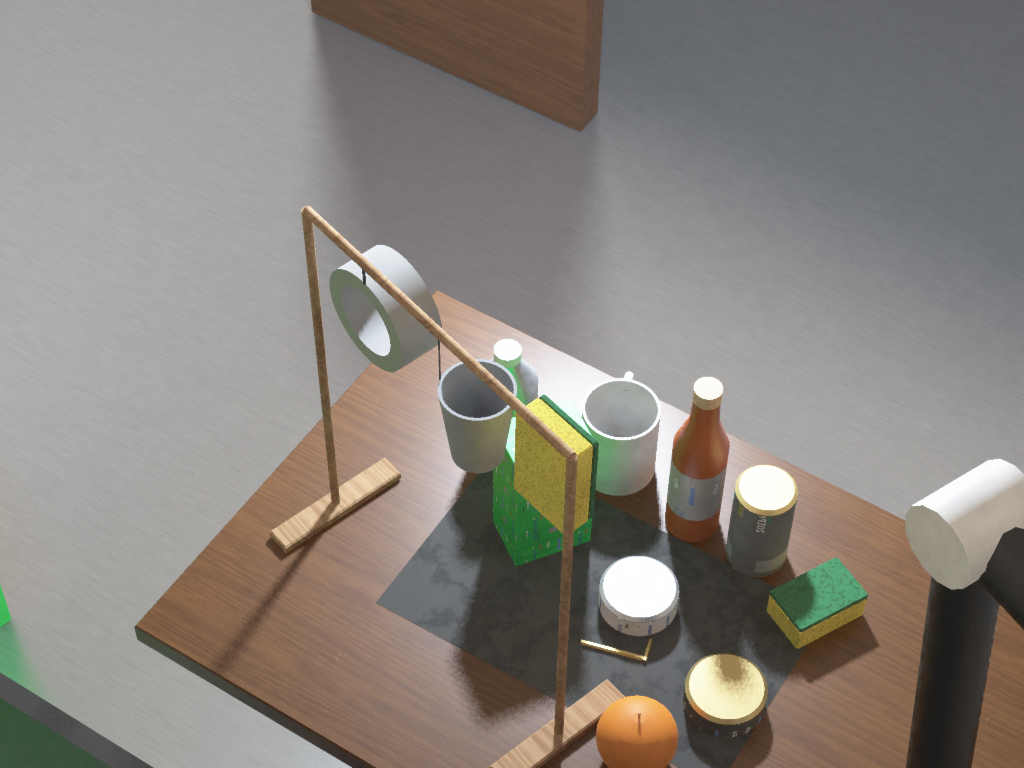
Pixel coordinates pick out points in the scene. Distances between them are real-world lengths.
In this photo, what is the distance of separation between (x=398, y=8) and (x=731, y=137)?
26.74 inches

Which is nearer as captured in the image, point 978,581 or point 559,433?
point 978,581

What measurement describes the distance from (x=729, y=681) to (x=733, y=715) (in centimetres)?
4.0

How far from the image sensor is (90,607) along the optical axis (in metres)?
3.179

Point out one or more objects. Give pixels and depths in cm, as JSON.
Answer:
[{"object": "mug", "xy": [623, 419], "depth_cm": 232.6}, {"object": "can", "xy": [638, 596], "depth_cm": 217.2}]

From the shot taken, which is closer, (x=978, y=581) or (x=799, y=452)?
(x=978, y=581)

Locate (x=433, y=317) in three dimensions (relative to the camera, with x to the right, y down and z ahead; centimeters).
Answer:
(-7.3, -6.2, 192.0)

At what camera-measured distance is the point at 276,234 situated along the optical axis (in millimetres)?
3685

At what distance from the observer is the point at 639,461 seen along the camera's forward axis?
7.412 feet

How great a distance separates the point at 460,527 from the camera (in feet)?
7.446

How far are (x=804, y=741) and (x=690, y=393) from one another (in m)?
1.400

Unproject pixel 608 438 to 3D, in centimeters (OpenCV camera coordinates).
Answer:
(10.4, 5.9, 222.3)

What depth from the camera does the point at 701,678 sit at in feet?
6.919

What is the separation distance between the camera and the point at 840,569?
2191 millimetres

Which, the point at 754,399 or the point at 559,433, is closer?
the point at 559,433

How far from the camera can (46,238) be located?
144.68 inches

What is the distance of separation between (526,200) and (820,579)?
168.0 cm

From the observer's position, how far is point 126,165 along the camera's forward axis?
12.445 feet
